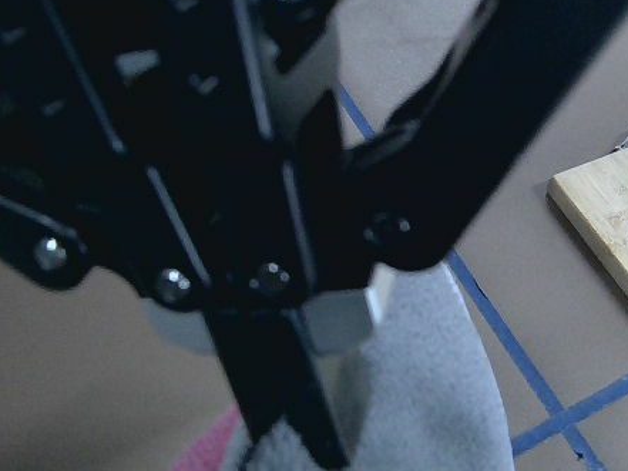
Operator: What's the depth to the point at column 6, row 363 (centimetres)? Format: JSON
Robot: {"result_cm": 41.7}
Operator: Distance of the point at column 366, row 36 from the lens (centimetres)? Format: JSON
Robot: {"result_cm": 57.8}
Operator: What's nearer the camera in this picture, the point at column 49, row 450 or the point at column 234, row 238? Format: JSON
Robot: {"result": "point at column 234, row 238"}
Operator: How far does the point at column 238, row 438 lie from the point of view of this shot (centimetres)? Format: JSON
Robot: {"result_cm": 14.1}
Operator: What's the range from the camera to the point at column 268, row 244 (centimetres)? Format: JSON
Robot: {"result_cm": 10.8}
